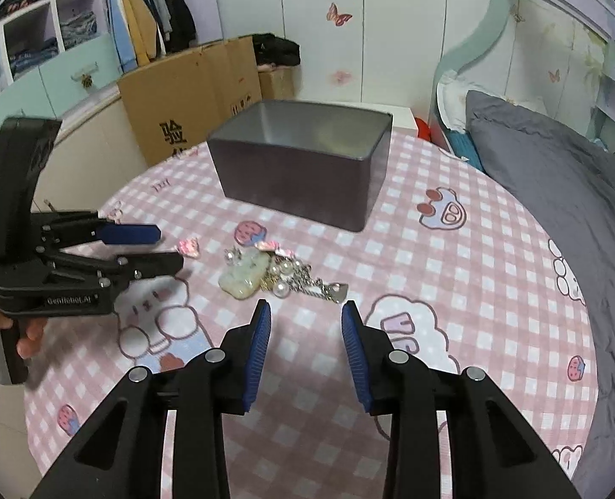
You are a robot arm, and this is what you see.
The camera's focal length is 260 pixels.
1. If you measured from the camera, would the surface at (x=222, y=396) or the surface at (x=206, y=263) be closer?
the surface at (x=222, y=396)
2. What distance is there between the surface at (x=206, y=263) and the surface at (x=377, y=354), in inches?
6.1 inches
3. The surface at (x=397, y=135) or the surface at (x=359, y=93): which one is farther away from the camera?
the surface at (x=359, y=93)
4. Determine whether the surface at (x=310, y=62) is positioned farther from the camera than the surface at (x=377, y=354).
yes
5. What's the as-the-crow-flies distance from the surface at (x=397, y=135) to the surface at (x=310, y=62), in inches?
44.7 inches
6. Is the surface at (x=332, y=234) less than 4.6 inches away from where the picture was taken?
no
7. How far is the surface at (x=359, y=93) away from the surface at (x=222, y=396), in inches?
56.5 inches
